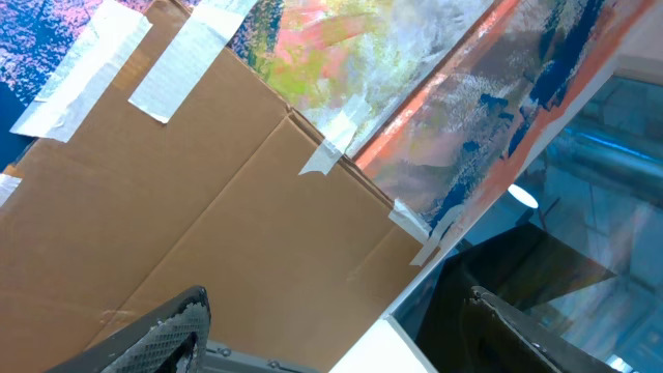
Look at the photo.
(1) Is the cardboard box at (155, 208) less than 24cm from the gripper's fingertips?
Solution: No
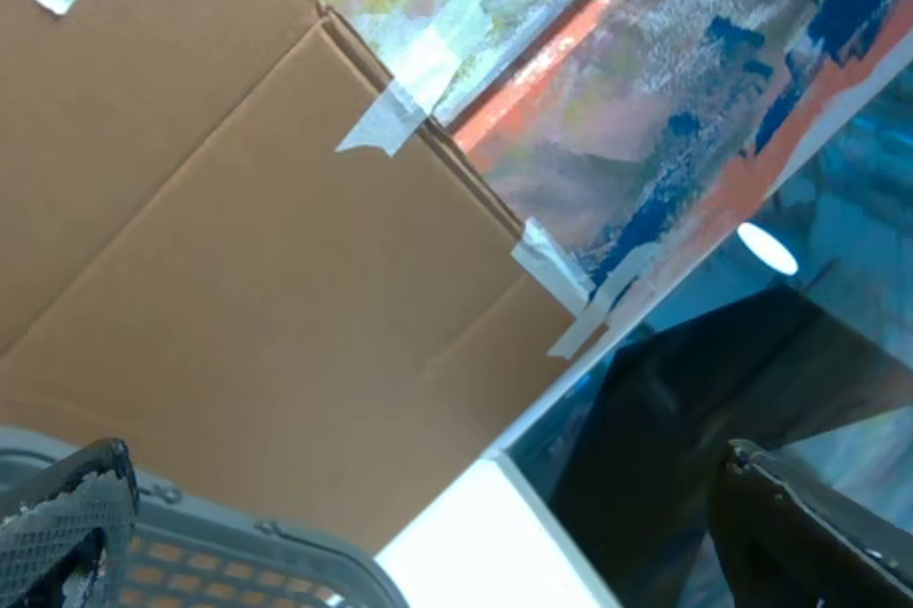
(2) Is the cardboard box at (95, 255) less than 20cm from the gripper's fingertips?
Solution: No
